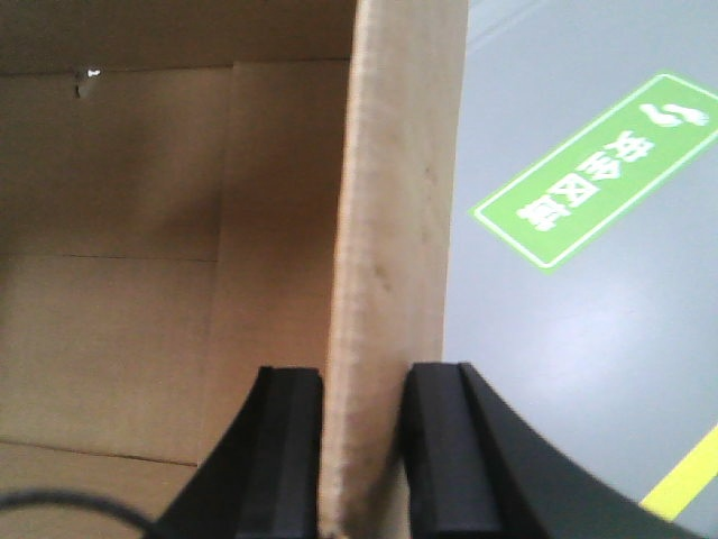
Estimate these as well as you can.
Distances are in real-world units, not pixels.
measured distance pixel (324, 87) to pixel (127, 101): 143 millimetres
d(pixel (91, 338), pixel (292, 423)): 310 millimetres
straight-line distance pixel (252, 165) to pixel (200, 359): 125 millimetres
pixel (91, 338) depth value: 358 millimetres
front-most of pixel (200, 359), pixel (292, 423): Pixel (292, 423)
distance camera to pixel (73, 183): 383 millimetres
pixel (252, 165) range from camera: 356 millimetres
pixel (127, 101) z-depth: 383 millimetres
